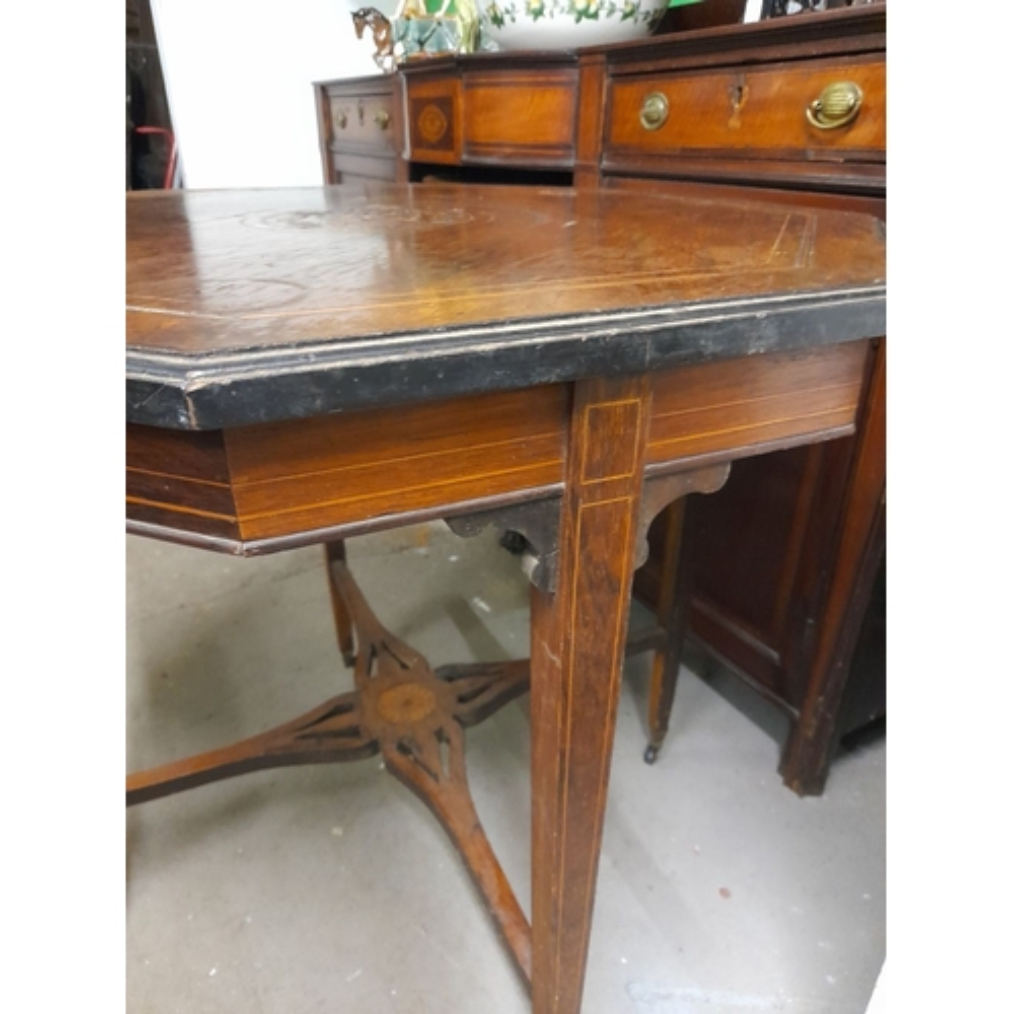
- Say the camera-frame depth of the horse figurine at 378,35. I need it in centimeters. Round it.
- The camera is separated from the horse figurine at 378,35 by 261 centimeters.
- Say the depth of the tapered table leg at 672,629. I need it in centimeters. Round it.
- The camera is separated from the tapered table leg at 672,629 by 191 centimeters.
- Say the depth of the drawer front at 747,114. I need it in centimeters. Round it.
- The camera is separated from the drawer front at 747,114 by 161 centimeters.
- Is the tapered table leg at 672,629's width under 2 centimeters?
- nope
